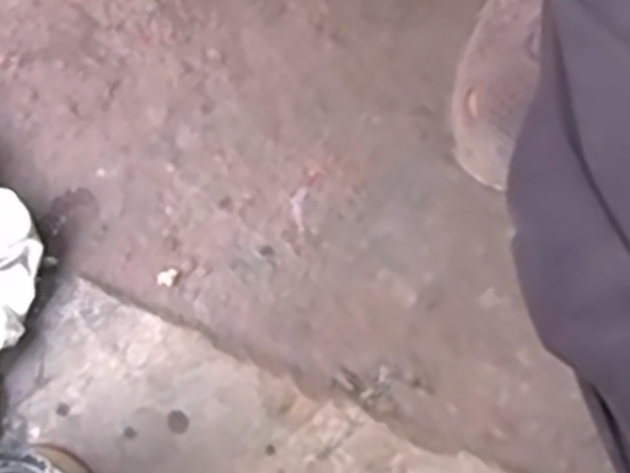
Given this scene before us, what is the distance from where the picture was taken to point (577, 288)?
1.045 feet

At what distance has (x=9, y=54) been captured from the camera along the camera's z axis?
0.584 meters

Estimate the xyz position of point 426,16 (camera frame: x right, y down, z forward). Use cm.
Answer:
(7.4, -14.8, 64.6)

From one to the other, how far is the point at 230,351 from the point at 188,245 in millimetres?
70

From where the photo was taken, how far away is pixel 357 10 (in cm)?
64.3

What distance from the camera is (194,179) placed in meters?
0.591

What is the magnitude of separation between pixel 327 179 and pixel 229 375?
139mm

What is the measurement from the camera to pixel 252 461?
0.550 meters

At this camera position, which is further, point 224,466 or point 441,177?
point 441,177

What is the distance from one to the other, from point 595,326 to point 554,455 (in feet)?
1.003

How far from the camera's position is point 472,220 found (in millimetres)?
616

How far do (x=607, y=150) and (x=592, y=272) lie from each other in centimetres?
5.0

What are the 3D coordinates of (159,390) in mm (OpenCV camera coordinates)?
(-91, 89, 548)

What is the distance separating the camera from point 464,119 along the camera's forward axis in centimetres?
60.7

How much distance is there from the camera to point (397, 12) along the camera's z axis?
64.7cm

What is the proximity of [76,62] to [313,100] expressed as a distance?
157 mm

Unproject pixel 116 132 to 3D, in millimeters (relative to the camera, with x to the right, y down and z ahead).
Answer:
(-126, -66, 588)

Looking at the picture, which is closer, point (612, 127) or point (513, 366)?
point (612, 127)

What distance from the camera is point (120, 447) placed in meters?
0.539

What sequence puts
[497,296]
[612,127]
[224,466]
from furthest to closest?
1. [497,296]
2. [224,466]
3. [612,127]

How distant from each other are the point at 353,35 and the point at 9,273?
0.279m

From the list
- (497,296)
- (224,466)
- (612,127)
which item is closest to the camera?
(612,127)

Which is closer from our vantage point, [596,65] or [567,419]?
[596,65]
